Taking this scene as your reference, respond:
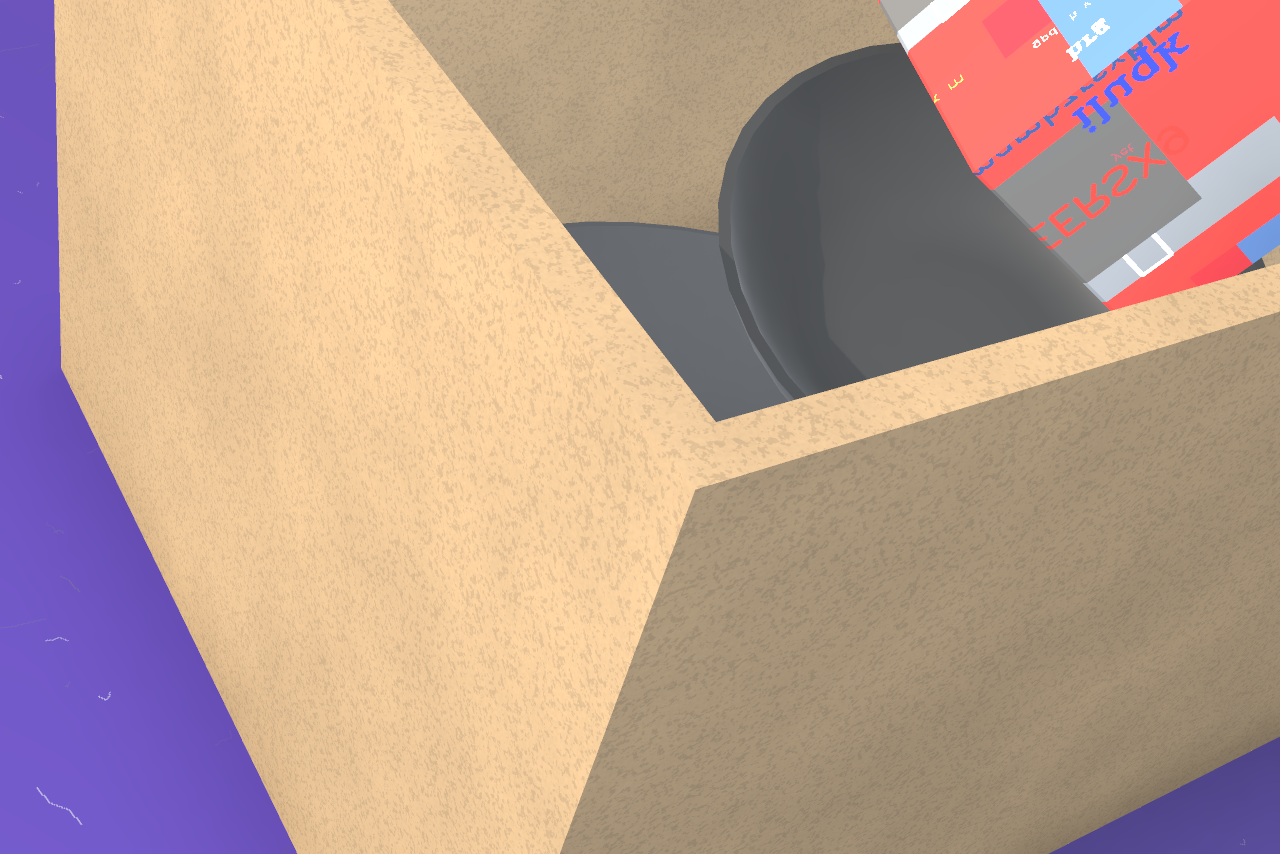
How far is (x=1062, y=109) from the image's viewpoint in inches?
12.32

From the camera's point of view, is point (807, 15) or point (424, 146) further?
point (807, 15)

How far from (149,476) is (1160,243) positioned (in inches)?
10.35

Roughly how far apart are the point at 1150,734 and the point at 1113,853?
56 mm

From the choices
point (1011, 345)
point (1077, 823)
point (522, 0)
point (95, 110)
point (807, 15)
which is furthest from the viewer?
point (807, 15)

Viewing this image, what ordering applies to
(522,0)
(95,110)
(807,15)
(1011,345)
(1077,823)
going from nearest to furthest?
(1011,345), (95,110), (1077,823), (522,0), (807,15)

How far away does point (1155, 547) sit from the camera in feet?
1.060

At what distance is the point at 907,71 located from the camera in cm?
44.1

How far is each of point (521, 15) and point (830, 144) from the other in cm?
10.6

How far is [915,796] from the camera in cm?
35.6

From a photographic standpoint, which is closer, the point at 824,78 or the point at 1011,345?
the point at 1011,345

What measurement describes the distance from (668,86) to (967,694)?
10.75 inches

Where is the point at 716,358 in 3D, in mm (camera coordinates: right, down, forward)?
(24, -21, 515)

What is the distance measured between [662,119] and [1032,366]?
0.319 meters

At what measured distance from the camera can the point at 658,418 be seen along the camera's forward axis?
0.221m

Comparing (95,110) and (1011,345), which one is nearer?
(1011,345)

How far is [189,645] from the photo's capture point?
44.2cm

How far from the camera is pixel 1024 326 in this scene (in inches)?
17.47

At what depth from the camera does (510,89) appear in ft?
1.649

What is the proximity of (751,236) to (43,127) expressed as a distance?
29.1cm

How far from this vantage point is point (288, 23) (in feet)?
0.952

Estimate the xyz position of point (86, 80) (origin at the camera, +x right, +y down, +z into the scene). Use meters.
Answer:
(-0.135, -0.084, 0.405)

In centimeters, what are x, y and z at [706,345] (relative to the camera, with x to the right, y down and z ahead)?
(2.1, -2.5, 51.6)
